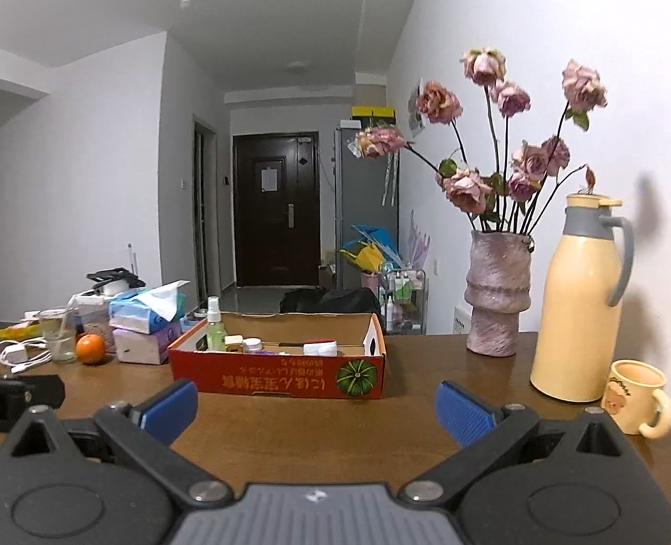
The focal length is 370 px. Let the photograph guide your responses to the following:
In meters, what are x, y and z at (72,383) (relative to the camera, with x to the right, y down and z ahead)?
(-0.467, 0.191, 0.510)

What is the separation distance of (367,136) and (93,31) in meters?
3.212

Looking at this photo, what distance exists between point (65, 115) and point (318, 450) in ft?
12.171

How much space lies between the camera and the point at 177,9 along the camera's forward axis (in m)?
2.173

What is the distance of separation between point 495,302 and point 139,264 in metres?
2.878

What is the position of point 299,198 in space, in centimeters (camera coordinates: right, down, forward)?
(-48.6, -100.7, 491.7)

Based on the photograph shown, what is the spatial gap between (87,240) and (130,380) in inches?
112.87

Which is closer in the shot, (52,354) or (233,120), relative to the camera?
(52,354)

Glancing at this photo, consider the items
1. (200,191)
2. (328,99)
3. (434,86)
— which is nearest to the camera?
(434,86)

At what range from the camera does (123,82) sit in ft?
8.304

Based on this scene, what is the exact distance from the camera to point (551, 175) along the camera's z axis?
56.2 centimetres

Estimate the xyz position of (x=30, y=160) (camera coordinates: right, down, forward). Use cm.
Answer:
(-296.7, -117.3, 256.6)

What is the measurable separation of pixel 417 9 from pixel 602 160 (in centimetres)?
211.3

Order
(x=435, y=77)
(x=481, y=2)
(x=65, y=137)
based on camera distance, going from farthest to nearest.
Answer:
(x=65, y=137) → (x=435, y=77) → (x=481, y=2)

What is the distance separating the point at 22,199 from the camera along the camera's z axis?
2.614 meters

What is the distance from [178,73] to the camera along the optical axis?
2.887m

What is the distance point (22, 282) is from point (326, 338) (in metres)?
3.720

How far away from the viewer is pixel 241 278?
198.76 inches

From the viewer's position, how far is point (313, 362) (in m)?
0.512

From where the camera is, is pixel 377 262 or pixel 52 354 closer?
pixel 52 354

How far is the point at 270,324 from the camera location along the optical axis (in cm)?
74.3

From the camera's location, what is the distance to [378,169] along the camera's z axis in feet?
10.479

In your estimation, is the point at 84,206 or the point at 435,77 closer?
the point at 435,77
